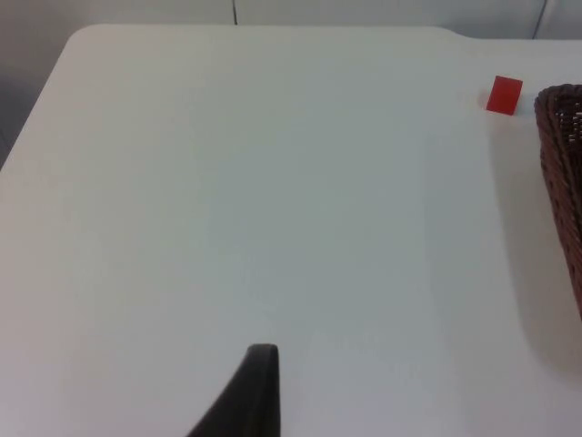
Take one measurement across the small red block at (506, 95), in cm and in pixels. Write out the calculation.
Actual size ≈ 3.0 cm
Edge pixels: (491, 91), (518, 99)
Size in pixels = √((518 − 491)² + (99 − 91)²) = 28 px
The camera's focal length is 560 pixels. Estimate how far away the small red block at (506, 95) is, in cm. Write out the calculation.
Distance = focal length × actual size / size in pixels = 560 × 3.0 / 28 = 60.0 cm
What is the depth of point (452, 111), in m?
0.627
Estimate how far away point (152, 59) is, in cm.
69.5
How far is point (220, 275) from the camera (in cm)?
48.1
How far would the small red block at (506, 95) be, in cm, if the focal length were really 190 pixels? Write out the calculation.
Distance = focal length × actual size / size in pixels = 190 × 3.0 / 28 = 20.4 cm
